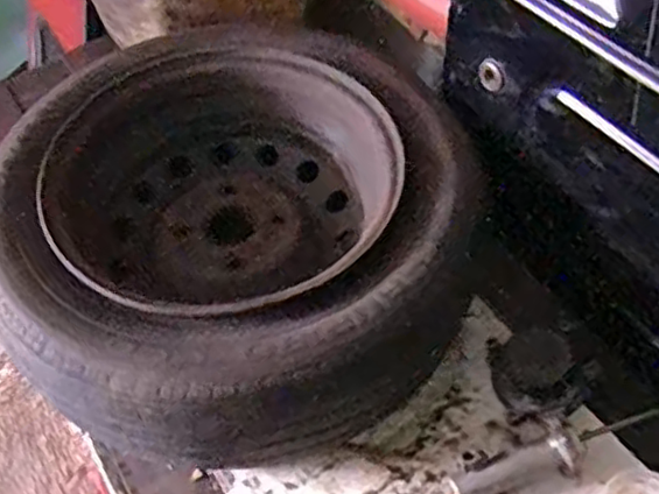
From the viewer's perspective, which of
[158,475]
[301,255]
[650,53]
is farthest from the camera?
[301,255]

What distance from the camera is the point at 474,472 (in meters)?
0.758

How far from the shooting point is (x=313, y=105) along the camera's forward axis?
0.939m

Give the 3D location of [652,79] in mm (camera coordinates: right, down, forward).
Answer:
(262, -138, 680)

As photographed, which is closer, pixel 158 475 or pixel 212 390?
pixel 212 390

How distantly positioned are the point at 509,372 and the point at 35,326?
1.605ft

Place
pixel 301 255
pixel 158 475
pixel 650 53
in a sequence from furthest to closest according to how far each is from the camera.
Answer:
pixel 301 255
pixel 158 475
pixel 650 53

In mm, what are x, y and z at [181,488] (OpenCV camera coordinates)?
(-149, 241, 760)

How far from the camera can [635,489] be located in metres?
0.724

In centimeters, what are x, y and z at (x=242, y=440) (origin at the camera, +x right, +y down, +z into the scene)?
(-8.0, 17.5, 69.3)

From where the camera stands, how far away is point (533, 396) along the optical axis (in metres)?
0.817

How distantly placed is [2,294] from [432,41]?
633 millimetres

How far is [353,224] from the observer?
901 mm

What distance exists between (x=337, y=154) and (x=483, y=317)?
24.7 centimetres

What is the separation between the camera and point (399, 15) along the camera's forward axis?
41.62 inches

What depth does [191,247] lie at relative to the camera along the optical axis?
2.879 ft

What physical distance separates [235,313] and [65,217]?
239 mm

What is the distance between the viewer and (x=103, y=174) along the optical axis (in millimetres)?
870

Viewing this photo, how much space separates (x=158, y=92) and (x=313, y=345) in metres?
0.420

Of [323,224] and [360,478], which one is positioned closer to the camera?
[360,478]

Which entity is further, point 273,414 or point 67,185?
point 67,185

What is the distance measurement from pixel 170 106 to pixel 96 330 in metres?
0.358

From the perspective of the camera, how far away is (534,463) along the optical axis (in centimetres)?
77.4
